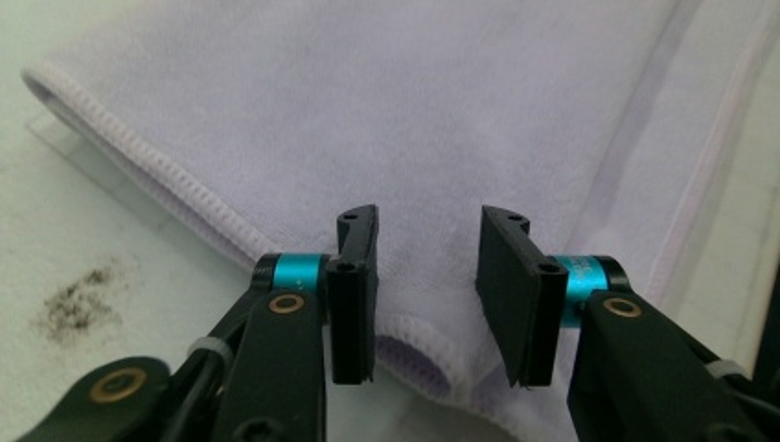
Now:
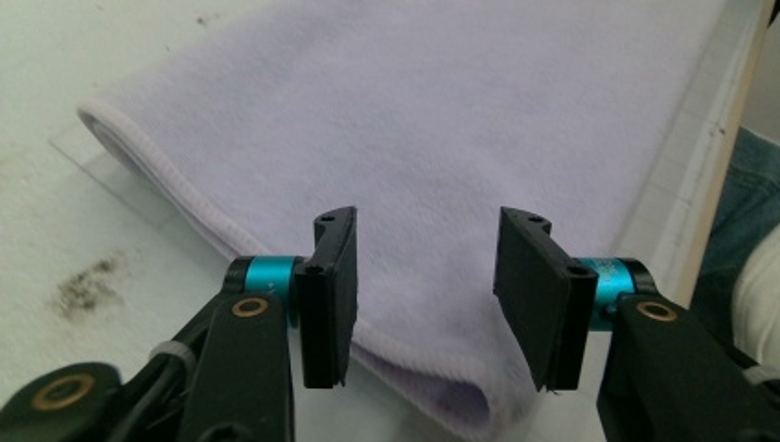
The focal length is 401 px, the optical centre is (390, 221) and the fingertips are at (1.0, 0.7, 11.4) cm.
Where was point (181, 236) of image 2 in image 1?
[183, 238]
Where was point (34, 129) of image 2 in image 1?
[9, 110]
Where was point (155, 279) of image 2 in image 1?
[157, 292]
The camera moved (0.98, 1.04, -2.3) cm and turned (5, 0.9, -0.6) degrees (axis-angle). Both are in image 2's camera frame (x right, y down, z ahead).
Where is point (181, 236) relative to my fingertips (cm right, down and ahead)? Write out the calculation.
Match in image 1: (183, 238)
Lens distortion: small
Corrected for the turn = (183, 238) rotated by (-5, -0.9, 0.6) degrees = (173, 271)
Disparity in y = 271 - 236 = 35 px
Pixels from centre = 271 - 221 = 50 px
Depth = (focal length * move down - pixels from centre * move ahead) / disparity = (401 * 1.04 - 50 * (-2.3)) / 35 = (417.04 - (-115)) / 35 = 532.04 / 35 = 15.2 cm
Right of the camera = (x - centre x) * depth / focal length = (181 - 390) * 15.2 / 401 = -7.9 cm
Down from the camera = (y - centre y) * depth / focal length = (236 - 221) * 15.2 / 401 = 0.6 cm
From the fingertips = (right, down, depth) - fingertips = (-7.9, 0.6, 15.2) - (1.0, 0.7, 11.4) = (-8.9, -0.1, 3.8) cm
If I closed now, would that point be between the fingertips? no
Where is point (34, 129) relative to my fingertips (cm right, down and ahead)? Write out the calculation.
Match in image 1: (9, 110)
Lens distortion: small
Corrected for the turn = (9, 110) rotated by (-5, -0.9, 0.6) degrees = (6, 142)
Disparity in x = 6 - 34 = -28 px
Pixels from centre = 6 - 390 = -384 px
Depth = (focal length * move right - pixels from centre * move ahead) / disparity = (401 * 0.98 - (-384) * (-2.3)) / (-28) = (392.98 - 883.2) / (-28) = -490.22 / (-28) = 17.5 cm
Right of the camera ~ -15.7 cm
Down from the camera ~ -4.0 cm
From the fingertips = (right, down, depth) - fingertips = (-15.7, -4.0, 17.5) - (1.0, 0.7, 11.4) = (-16.7, -4.7, 6.1) cm
If I closed now, would that point be between the fingertips? no
